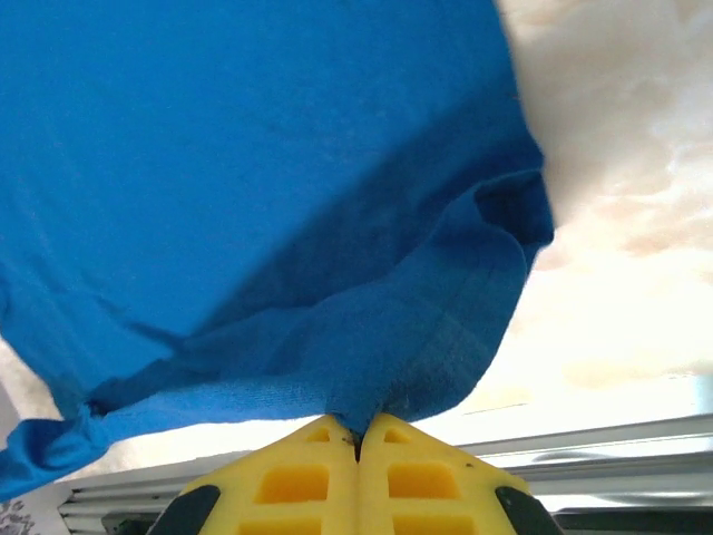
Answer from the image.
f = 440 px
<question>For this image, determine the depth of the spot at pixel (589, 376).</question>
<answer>0.178 meters</answer>
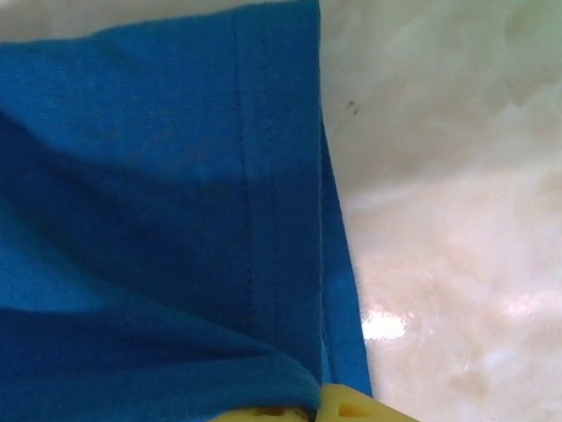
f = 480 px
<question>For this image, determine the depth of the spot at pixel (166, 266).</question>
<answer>0.124 meters</answer>
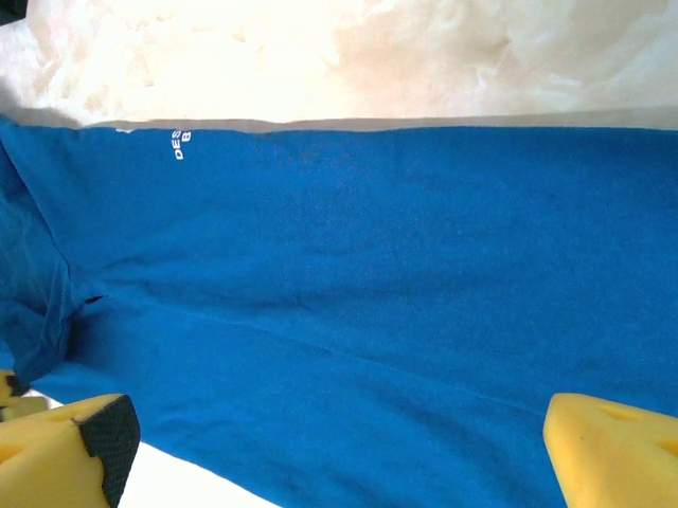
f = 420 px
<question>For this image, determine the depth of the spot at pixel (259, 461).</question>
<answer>0.255 meters</answer>
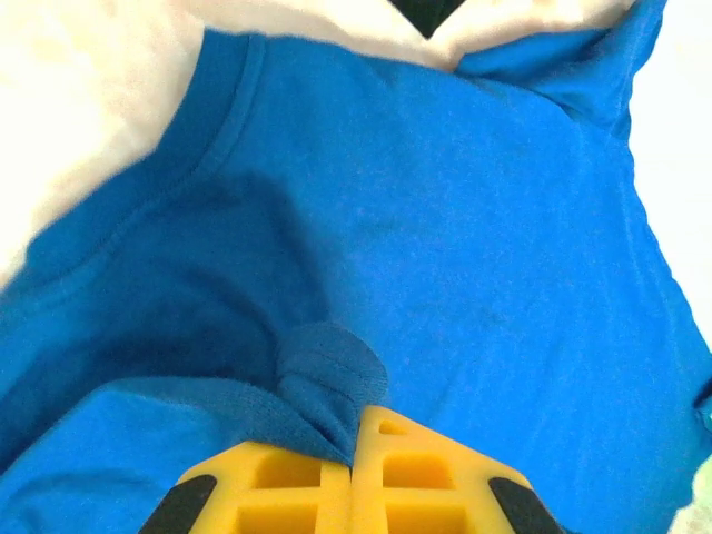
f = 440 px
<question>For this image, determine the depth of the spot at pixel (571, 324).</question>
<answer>0.328 meters</answer>
